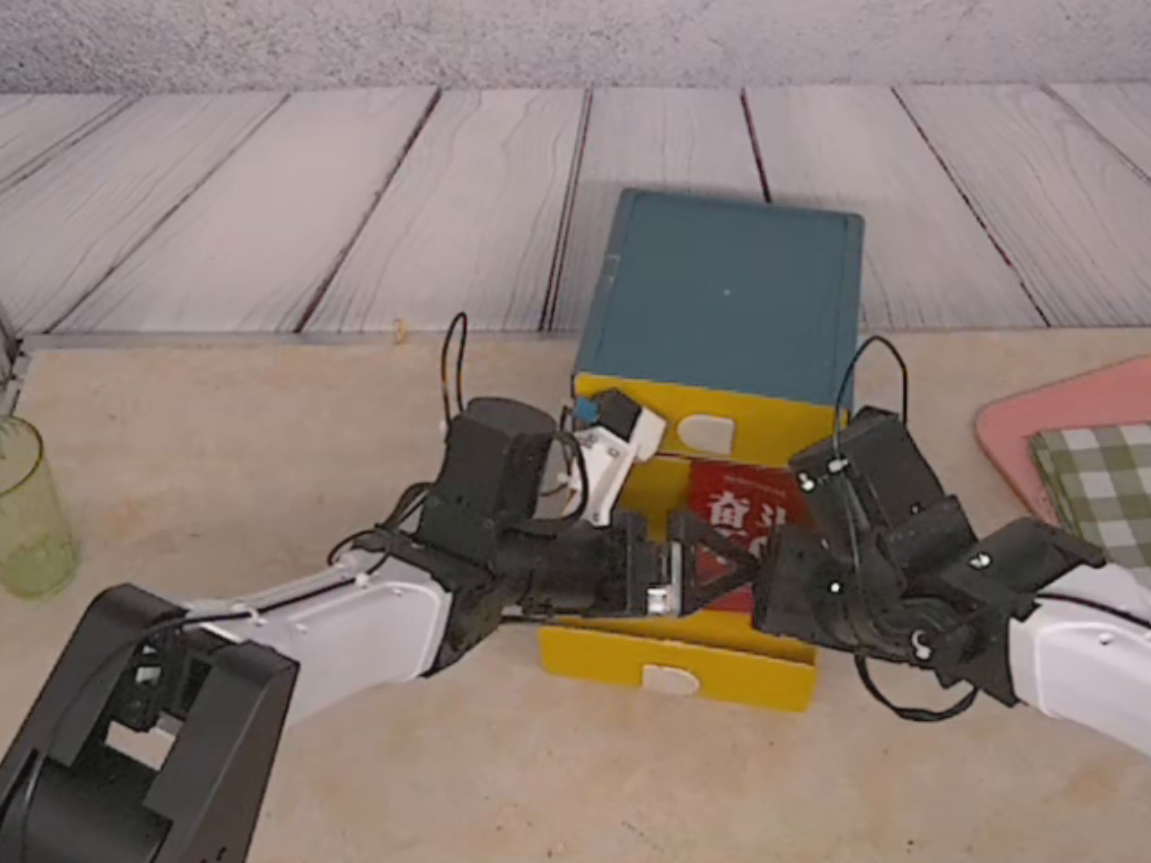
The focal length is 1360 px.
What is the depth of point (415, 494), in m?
0.802
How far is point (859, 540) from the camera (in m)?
0.700
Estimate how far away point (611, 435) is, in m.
0.875
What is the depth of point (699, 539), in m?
0.845
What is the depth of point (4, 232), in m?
1.183
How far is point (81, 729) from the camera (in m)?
0.542
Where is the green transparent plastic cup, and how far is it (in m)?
(33, 555), 1.036 m
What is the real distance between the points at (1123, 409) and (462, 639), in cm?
69.9
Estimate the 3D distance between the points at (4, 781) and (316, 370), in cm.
70.8
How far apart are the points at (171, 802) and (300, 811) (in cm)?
44.2
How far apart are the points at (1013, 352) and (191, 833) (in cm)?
94.3
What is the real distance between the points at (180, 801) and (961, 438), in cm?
81.5
